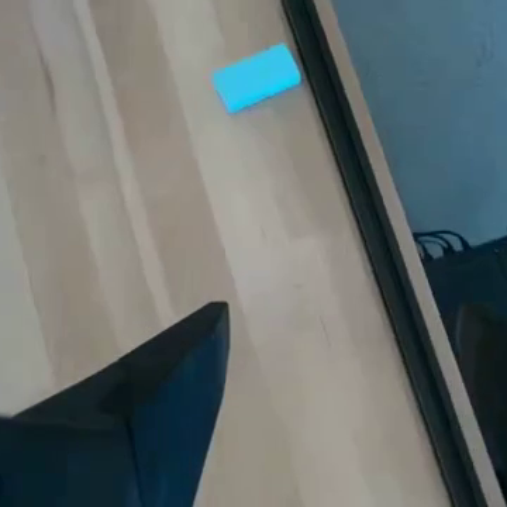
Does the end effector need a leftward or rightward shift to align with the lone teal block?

The lone teal block? left.

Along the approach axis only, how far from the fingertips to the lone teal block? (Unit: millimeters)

Still 271 millimetres.

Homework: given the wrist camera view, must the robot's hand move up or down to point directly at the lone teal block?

It has to go up to point at the lone teal block.

